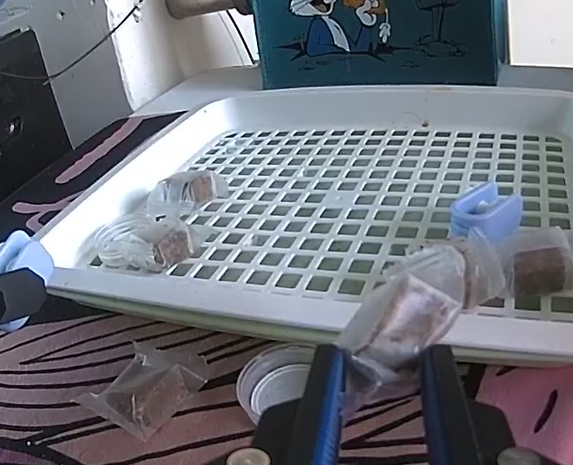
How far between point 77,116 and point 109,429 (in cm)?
54.0

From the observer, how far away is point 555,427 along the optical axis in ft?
0.535

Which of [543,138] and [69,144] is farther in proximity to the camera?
[69,144]

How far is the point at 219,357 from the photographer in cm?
23.5

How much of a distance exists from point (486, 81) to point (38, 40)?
0.561 m

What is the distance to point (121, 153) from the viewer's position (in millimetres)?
480

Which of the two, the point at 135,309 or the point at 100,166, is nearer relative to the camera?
the point at 135,309

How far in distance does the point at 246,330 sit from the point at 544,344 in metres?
0.108

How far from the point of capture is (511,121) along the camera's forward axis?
13.64 inches

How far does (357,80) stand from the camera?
52.9 centimetres

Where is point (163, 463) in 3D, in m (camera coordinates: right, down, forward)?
(-0.050, 0.089, 0.190)

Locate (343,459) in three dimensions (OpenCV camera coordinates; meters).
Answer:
(0.018, 0.081, 0.178)

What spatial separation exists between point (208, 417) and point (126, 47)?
523 mm

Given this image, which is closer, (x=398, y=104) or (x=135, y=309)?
(x=135, y=309)

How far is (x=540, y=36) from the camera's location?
137.2 centimetres

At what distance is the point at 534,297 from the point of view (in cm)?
20.6

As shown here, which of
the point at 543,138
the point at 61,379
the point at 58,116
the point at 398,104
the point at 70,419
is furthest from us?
the point at 58,116

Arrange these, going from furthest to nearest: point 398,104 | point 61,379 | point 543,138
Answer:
point 398,104, point 543,138, point 61,379

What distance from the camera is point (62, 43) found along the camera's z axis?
2.006 feet

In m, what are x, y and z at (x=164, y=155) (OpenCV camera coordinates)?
(-0.091, -0.056, 0.385)

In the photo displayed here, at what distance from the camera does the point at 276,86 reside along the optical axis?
0.567 meters

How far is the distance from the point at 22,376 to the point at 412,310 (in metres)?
0.218

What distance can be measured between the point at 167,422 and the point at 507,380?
0.452 ft
